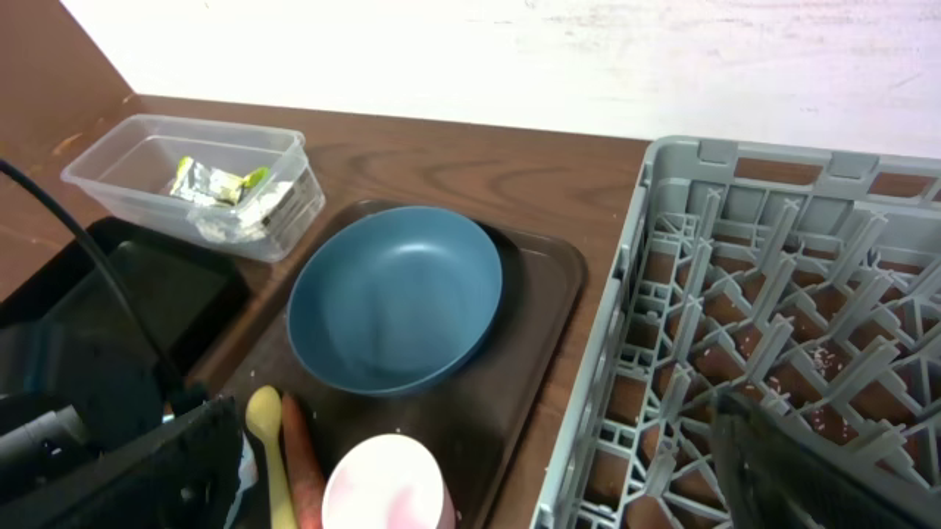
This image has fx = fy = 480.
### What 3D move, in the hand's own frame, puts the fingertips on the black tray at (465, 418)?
left: 0.2cm, down: 21.0cm, forward: 23.4cm

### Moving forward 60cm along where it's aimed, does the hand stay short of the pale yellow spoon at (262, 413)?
no

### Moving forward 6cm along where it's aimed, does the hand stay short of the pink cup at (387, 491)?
yes

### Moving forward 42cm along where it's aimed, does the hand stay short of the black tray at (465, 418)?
no

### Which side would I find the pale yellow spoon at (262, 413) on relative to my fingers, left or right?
left

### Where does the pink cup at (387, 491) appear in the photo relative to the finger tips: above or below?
below

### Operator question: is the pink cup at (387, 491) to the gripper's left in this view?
yes

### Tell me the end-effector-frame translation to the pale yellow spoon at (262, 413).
left: 18.4cm, down: 22.9cm, forward: 25.7cm

